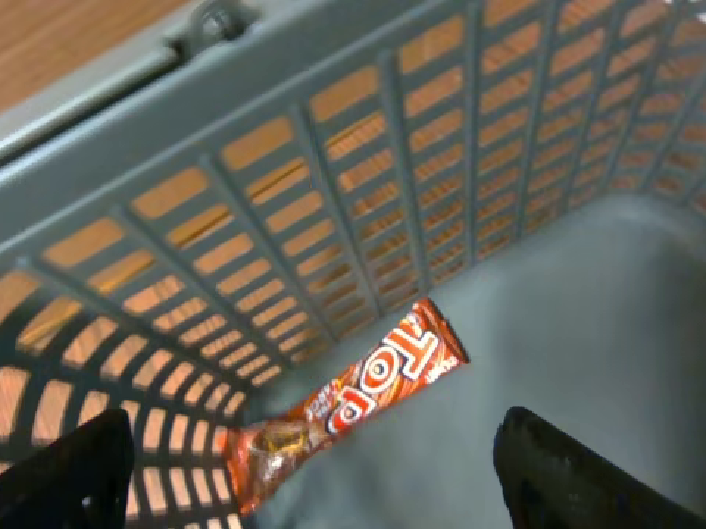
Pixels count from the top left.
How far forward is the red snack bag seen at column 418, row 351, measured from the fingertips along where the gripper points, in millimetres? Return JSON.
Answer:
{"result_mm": 187}
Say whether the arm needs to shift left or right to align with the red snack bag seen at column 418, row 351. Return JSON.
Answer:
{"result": "right"}
